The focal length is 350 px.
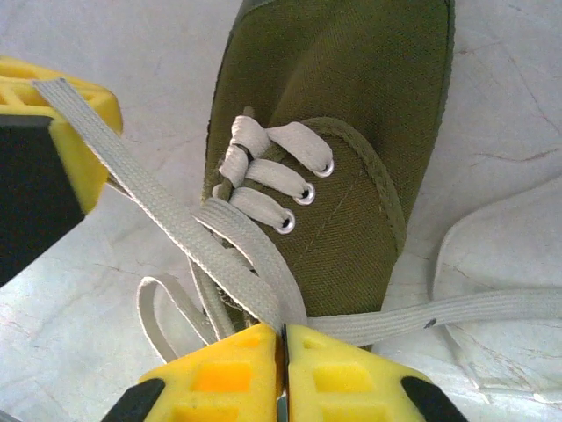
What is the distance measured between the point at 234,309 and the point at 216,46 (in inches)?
5.96

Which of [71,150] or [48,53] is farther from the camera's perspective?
[48,53]

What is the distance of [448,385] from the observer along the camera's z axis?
15.7cm

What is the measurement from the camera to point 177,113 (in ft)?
0.691

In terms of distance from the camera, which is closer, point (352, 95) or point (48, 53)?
point (352, 95)

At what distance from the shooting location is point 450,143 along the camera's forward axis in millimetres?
152

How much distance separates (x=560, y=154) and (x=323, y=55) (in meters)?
0.102

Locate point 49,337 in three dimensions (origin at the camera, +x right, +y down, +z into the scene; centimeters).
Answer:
(-18.1, 10.0, 27.2)

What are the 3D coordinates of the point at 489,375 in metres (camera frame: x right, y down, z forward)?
(0.094, 0.072, 0.150)

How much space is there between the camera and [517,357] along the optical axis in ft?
0.478

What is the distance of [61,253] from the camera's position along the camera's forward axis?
261 mm

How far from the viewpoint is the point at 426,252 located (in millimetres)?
158

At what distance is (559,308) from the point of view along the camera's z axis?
13.9 cm

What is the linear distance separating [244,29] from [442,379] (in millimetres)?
181

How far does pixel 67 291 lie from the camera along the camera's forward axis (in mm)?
261

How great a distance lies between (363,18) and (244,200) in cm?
7.9

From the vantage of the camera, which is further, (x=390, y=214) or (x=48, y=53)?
(x=48, y=53)

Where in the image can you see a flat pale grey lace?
(176, 224)
